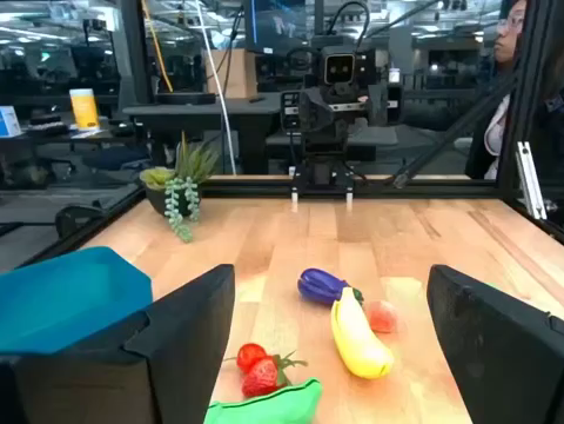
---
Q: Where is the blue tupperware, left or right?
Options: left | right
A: left
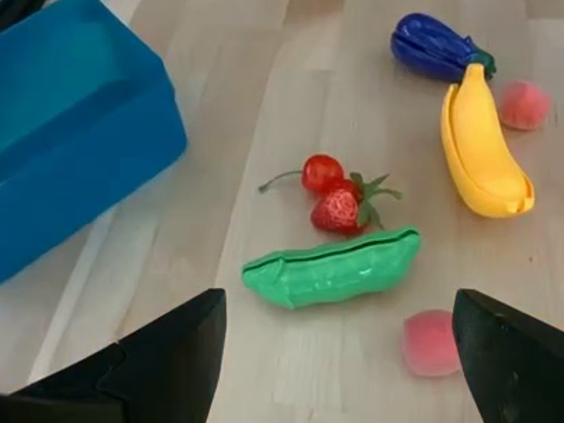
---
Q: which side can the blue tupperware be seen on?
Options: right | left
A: left
